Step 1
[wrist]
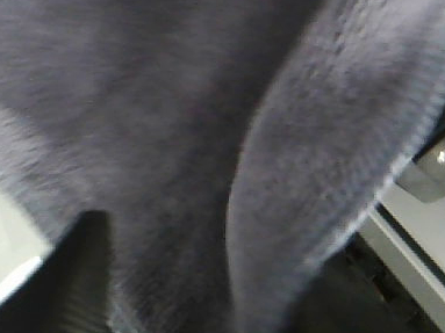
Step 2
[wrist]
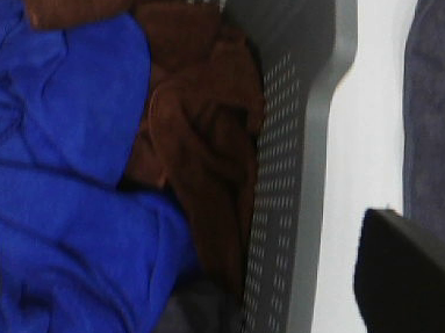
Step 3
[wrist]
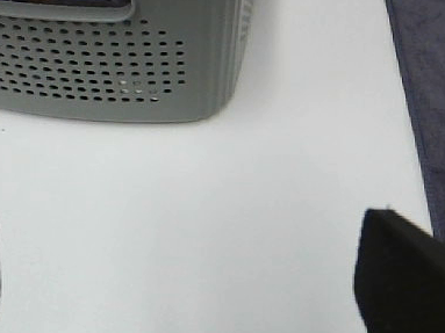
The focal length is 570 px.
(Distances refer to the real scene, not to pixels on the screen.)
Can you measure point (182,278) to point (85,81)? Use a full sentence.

distance from point (182,278) to point (85,81) is roughly 148 mm

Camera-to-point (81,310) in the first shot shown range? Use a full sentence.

The range from the camera to point (81,310) in the first shot shown is 109 mm.

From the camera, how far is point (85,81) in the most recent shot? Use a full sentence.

The estimated depth of point (85,81) in the most recent shot from the camera is 390 mm.

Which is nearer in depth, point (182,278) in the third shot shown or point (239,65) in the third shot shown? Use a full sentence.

Of the two, point (182,278) in the third shot shown and point (239,65) in the third shot shown, the one nearest the camera is point (182,278) in the third shot shown.

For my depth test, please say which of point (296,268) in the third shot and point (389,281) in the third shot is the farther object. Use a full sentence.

Of point (296,268) in the third shot and point (389,281) in the third shot, the one farther from the camera is point (296,268) in the third shot.

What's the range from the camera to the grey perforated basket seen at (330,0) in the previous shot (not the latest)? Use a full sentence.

Measured from the camera, the grey perforated basket seen at (330,0) in the previous shot (not the latest) is 246 mm away.

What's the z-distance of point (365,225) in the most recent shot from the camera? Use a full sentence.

Measured from the camera, point (365,225) in the most recent shot is 121 mm away.

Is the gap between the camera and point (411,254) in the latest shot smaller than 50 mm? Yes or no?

No

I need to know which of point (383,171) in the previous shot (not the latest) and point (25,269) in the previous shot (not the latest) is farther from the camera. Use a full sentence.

Of point (383,171) in the previous shot (not the latest) and point (25,269) in the previous shot (not the latest), the one sitting further away is point (383,171) in the previous shot (not the latest).

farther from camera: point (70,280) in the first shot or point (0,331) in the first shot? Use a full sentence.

Between point (70,280) in the first shot and point (0,331) in the first shot, the more distant from the lens is point (70,280) in the first shot.

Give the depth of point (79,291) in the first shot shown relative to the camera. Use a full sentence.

The range from the camera to point (79,291) in the first shot shown is 106 mm.

